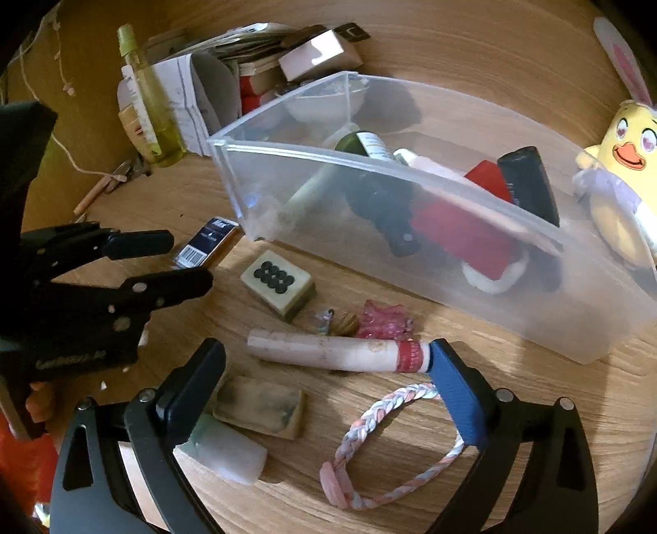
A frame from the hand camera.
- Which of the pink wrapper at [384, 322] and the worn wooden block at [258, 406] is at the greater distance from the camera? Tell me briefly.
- The more distant is the pink wrapper.
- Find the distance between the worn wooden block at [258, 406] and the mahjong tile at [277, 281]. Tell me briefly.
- I get 63 millimetres.
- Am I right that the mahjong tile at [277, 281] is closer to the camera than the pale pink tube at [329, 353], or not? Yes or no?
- no
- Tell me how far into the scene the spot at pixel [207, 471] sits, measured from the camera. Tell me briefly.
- Somewhere near 87 millimetres.
